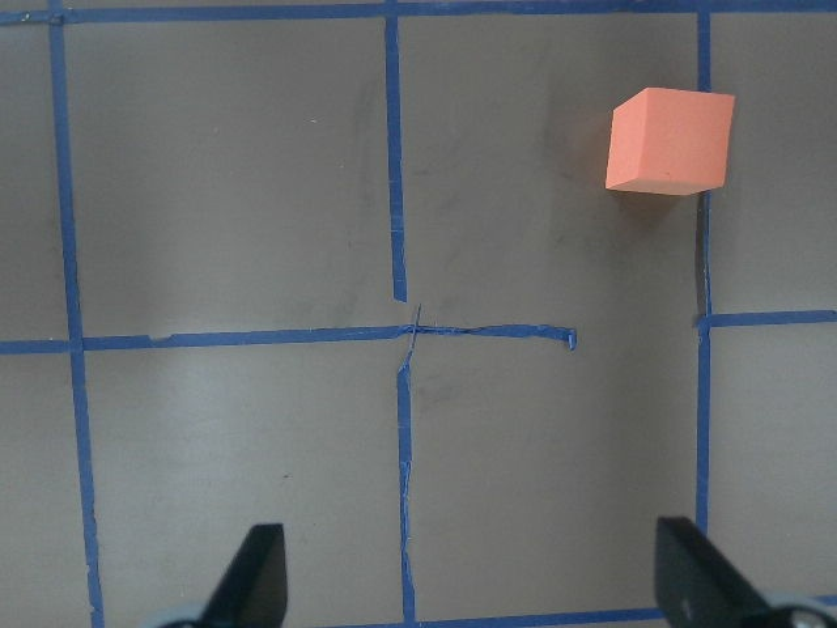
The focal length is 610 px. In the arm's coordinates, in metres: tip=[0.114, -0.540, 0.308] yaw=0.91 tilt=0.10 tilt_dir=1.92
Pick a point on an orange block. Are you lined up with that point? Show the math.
Orange block: at (670, 134)
Going straight down, the gripper lands at: (419, 385)
Offset right in the picture ≈ 0.164 m
Offset up in the picture ≈ 0.170 m
Picture right, in the arm's axes = (cos(yaw), sin(yaw)) = (cos(0.91), sin(0.91)) = (0.614, 0.790)
Picture up, in the arm's axes = (-sin(yaw), cos(yaw)) = (-0.790, 0.614)
Move = offset right × picture right + offset up × picture up = 0.164 × (0.614, 0.790) + 0.170 × (-0.790, 0.614) = (-0.034, 0.234) m
Target = tip + move = (0.114, -0.540) + (-0.034, 0.234) = (0.080, -0.306) m
Length of the move = √((-0.034)² + 0.234²) = 0.236 m
Lined up (within 0.02 m)? 0.236 ≥ 0.02, so no
